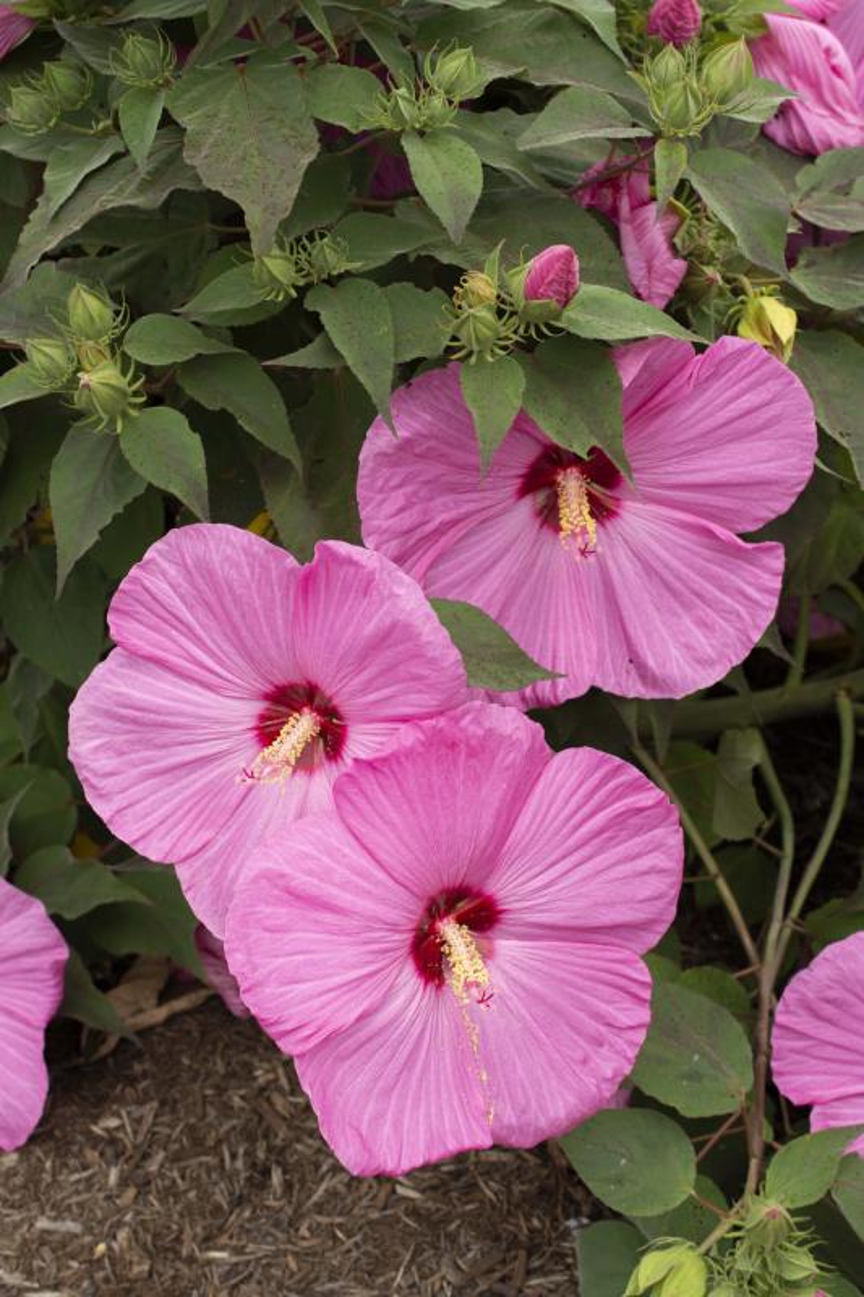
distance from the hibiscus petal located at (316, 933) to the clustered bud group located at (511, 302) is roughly 26.1 cm
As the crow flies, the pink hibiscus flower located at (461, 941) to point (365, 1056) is 6.3 cm.
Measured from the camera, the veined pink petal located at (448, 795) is 98.7 cm away.
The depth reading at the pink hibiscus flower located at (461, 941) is 99.9 cm.
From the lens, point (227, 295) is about 103.4 cm away.
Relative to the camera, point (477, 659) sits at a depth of 101.1 cm.
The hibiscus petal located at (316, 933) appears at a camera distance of 98.5 cm.
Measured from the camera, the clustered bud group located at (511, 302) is 100.4 cm away.
